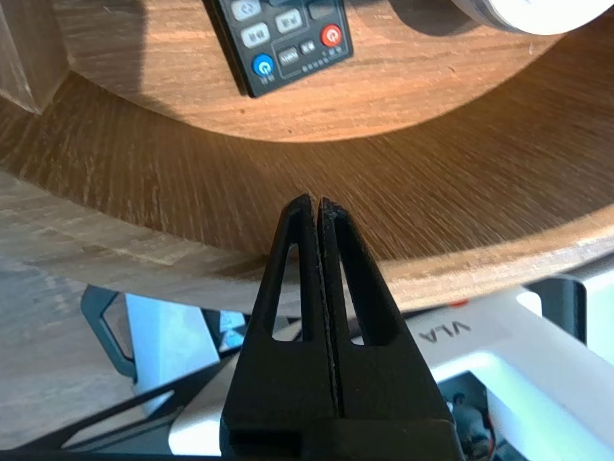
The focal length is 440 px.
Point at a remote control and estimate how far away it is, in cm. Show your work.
Position in the image: (283, 18)
Opposite edges: (226, 38), (343, 8)
Size in pixels = √((343 - 226)² + (38 - 8)²) = 121 px
Real size ≈ 4.7 cm
Depth = focal length · real size / size in pixels = 440 · 4.7 / 121 = 17.1 cm
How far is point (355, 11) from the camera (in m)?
0.174
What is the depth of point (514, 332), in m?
0.285
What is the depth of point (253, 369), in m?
0.078
